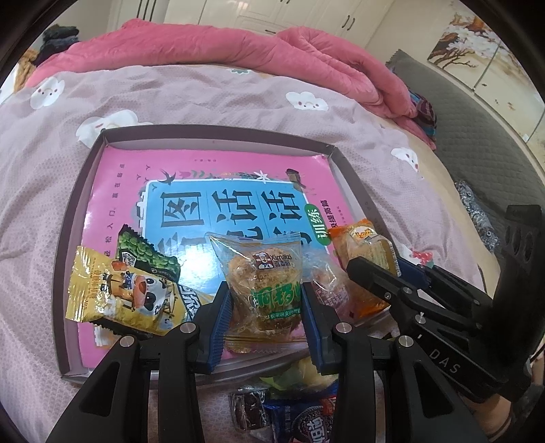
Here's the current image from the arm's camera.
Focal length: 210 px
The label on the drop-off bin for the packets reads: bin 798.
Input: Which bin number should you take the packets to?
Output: You should take the packets to bin 798.
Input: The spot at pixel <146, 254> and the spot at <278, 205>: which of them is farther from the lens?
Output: The spot at <278, 205>.
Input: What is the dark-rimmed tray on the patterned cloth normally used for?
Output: It is normally used for holding or carrying things such as food and drinks.
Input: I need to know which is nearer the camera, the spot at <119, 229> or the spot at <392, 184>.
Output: The spot at <119, 229>.
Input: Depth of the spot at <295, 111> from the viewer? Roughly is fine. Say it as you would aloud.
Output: Thirteen inches.
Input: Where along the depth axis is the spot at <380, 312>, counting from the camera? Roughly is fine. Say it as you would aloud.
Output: Six inches.
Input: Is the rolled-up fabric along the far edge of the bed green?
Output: No, the rolled-up fabric is pink, not green.
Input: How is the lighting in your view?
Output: Bright and fairly even.
